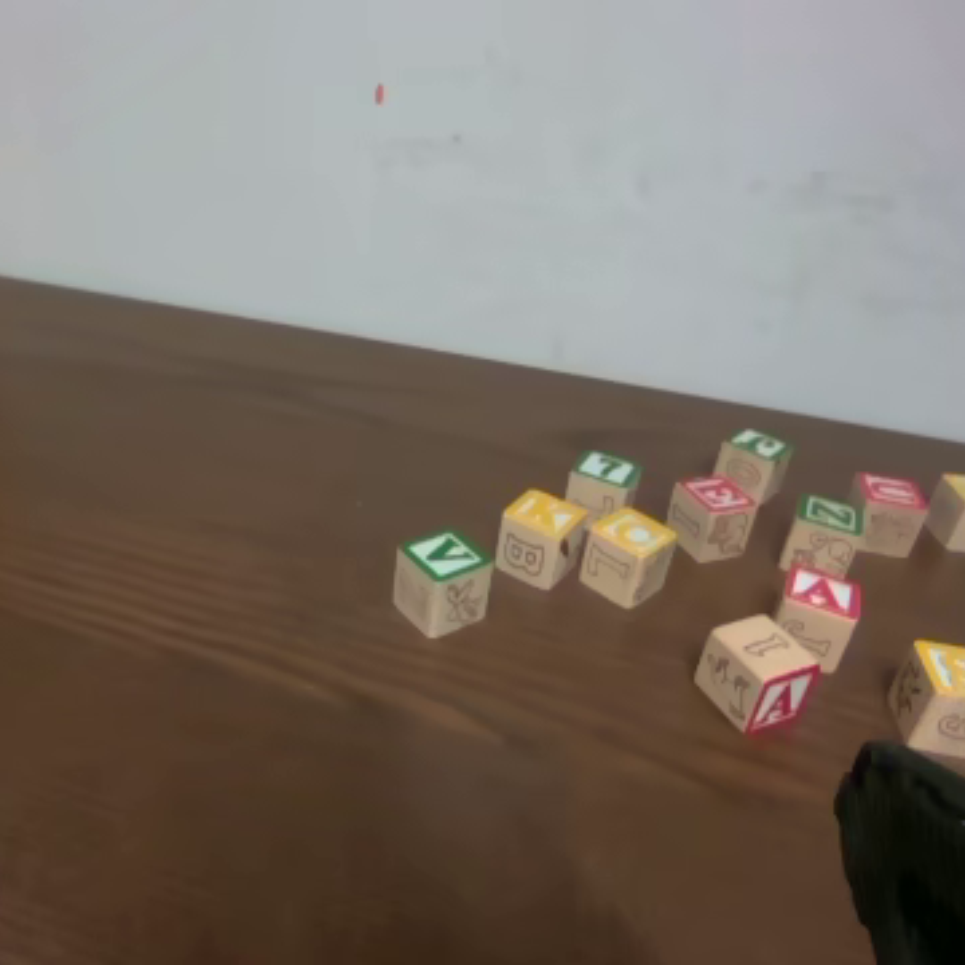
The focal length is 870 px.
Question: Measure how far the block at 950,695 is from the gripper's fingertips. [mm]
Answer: The fingertips are 302 mm from the block at 950,695.

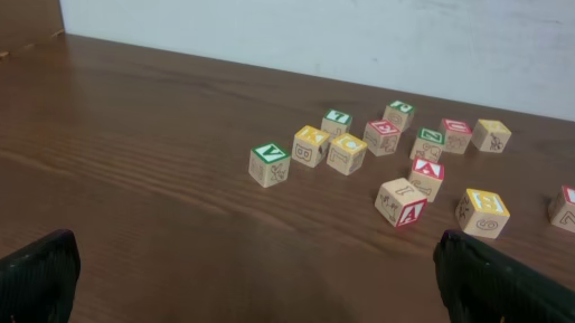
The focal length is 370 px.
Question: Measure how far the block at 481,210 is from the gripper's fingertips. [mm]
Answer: The fingertips are 302 mm from the block at 481,210.

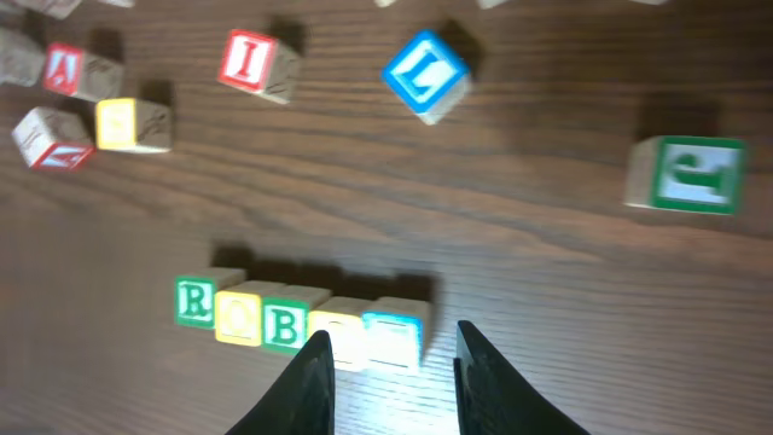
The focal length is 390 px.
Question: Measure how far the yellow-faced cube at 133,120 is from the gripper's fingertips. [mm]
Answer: The fingertips are 230 mm from the yellow-faced cube at 133,120.

